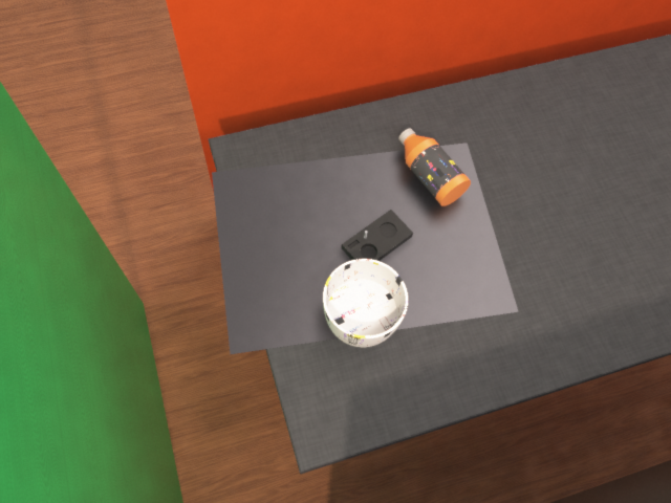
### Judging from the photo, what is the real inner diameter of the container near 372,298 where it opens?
0.126 metres

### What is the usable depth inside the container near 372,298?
0.064 metres

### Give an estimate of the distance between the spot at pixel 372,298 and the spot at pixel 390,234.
0.123 metres

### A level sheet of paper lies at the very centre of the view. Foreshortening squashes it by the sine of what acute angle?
65°

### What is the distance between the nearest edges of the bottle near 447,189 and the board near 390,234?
0.073 metres

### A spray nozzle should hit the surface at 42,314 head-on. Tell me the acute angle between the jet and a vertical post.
90°

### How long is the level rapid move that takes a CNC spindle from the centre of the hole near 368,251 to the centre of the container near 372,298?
0.106 metres

